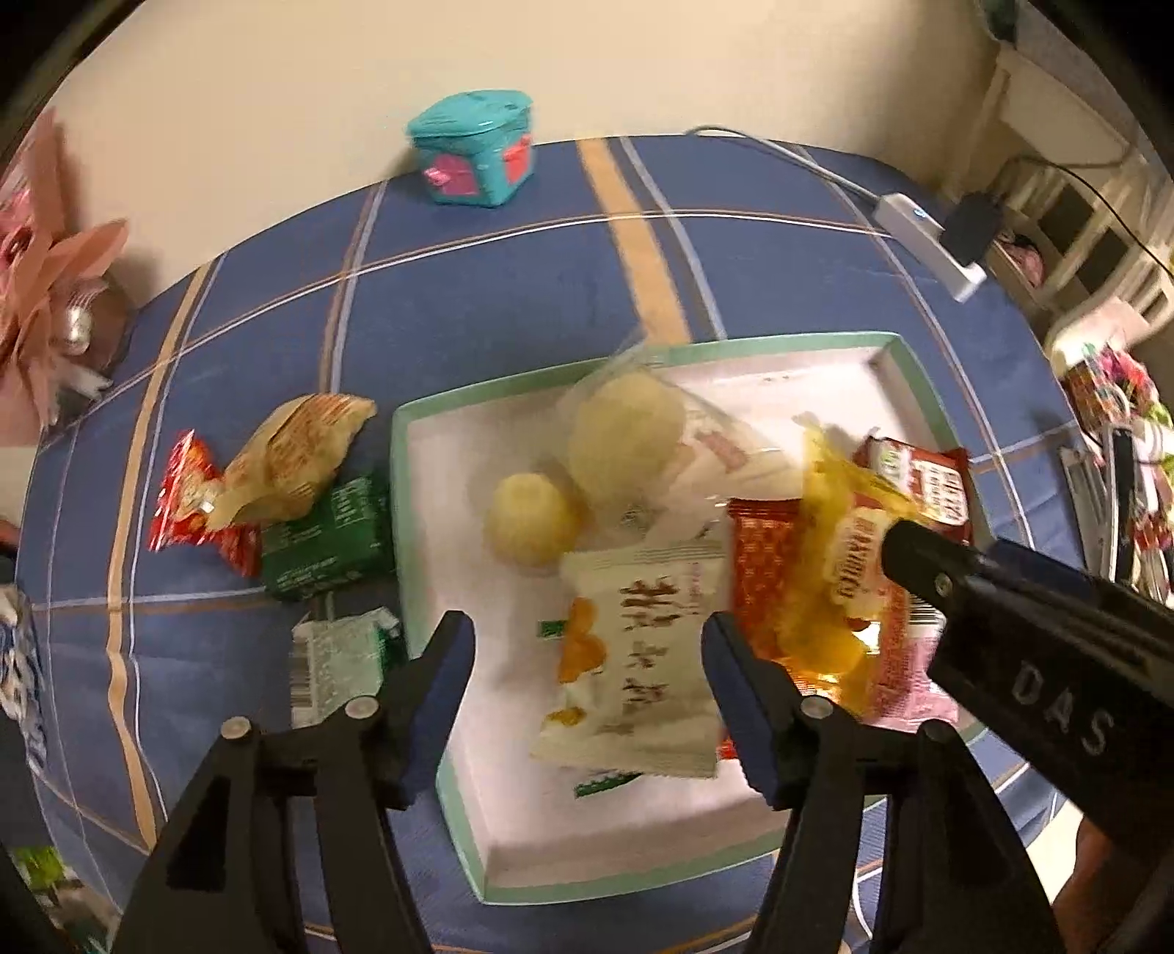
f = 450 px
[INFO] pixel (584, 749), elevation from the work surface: 3.9 centimetres.
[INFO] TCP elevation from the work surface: 6.5 centimetres.
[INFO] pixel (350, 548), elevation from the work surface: 2.1 centimetres.
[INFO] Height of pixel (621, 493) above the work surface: 3.8 centimetres.
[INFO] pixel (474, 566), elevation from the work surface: 0.0 centimetres.
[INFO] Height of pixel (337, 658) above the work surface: 2.3 centimetres.
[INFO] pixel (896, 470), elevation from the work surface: 2.7 centimetres.
